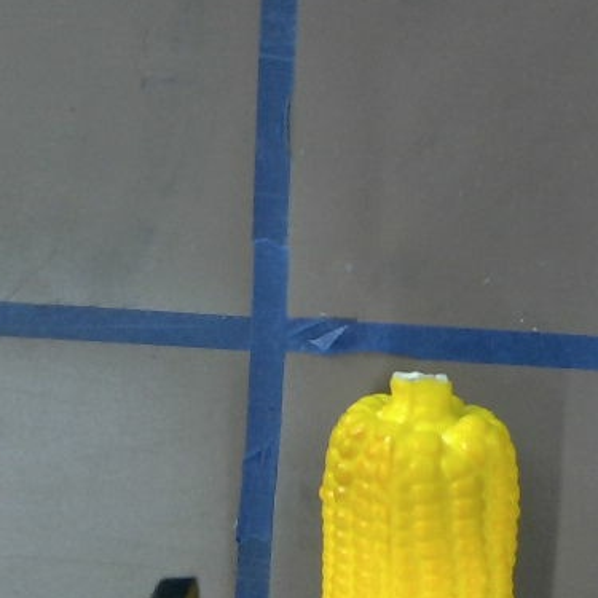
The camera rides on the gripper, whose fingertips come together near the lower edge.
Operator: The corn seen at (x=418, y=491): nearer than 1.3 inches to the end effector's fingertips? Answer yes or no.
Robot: Yes.
